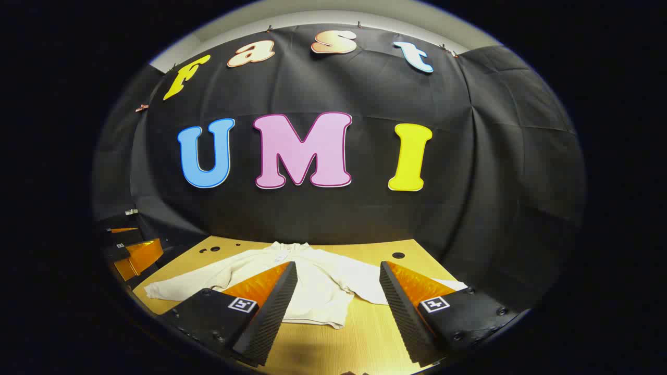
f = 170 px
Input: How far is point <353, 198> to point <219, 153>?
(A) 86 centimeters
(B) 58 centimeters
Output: (B) 58 centimeters
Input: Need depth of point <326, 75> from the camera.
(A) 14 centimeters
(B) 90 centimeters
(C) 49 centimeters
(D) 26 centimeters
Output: (C) 49 centimeters
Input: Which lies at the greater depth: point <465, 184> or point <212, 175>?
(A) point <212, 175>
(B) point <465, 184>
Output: (B) point <465, 184>
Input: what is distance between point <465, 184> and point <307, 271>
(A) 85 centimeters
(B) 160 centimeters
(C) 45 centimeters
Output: (A) 85 centimeters
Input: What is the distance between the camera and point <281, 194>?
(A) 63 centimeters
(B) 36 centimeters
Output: (A) 63 centimeters
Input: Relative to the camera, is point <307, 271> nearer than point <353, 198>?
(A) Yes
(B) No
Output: (A) Yes
